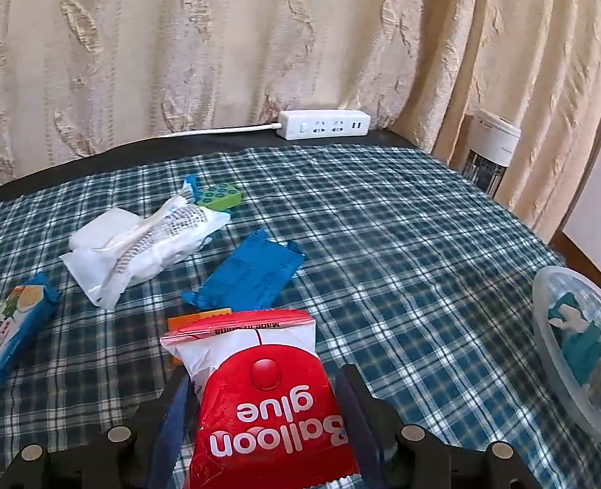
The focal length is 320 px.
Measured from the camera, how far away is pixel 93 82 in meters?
0.337

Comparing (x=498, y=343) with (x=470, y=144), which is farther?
(x=470, y=144)

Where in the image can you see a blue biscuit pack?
(12, 329)

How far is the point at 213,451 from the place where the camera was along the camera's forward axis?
79mm

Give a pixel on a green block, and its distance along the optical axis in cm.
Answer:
(220, 197), 31.2 cm

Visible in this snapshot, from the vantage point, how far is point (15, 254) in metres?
0.231

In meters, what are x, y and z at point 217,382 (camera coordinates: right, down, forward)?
(-0.027, 0.045, 0.096)

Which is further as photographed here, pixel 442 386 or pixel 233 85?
pixel 233 85

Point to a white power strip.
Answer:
(323, 125)

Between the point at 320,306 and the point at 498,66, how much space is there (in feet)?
2.523

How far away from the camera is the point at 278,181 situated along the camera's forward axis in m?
0.383

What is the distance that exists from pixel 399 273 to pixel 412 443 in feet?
0.720

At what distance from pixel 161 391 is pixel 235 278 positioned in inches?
3.57

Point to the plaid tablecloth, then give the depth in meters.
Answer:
[396,246], 0.308 meters

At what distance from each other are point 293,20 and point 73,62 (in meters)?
0.326

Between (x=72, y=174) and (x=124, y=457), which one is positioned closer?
(x=124, y=457)

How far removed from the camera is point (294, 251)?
24.9cm

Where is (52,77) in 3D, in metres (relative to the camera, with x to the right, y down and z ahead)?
(-0.328, -0.251, 0.295)

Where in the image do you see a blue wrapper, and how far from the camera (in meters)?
(246,272), 0.221 meters

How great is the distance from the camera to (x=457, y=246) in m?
0.327

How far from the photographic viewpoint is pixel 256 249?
242 millimetres

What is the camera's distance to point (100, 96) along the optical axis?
356 mm

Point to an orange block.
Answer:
(192, 318)
